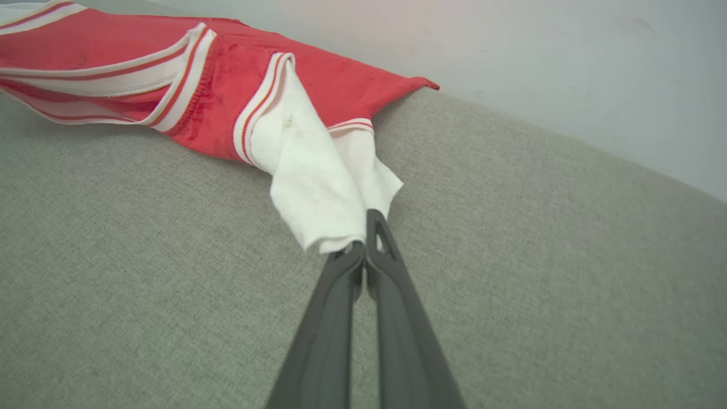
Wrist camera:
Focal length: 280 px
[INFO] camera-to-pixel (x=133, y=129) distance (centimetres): 23
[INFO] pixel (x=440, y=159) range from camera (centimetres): 24
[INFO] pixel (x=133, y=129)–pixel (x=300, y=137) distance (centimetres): 20
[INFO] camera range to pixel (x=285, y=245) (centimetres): 18
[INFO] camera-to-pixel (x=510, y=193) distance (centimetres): 22
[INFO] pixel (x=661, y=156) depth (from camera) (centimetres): 40
